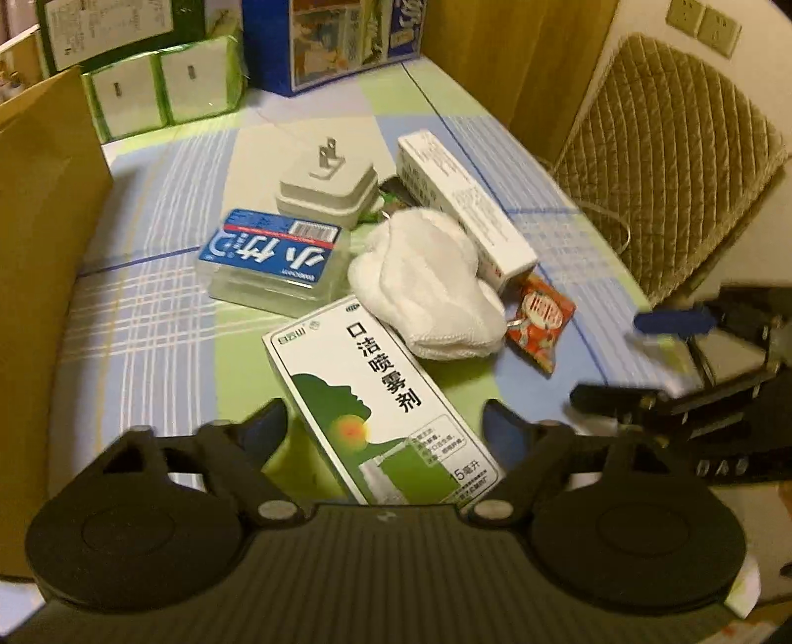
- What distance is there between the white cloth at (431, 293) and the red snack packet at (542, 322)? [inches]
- approximately 3 in
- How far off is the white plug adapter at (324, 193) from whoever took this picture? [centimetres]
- approximately 23 cm
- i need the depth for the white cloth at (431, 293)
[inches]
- approximately 6 in
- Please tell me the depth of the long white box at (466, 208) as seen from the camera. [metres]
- approximately 0.21 m
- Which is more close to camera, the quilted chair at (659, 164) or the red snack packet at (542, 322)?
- the red snack packet
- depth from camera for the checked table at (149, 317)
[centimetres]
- approximately 20 cm
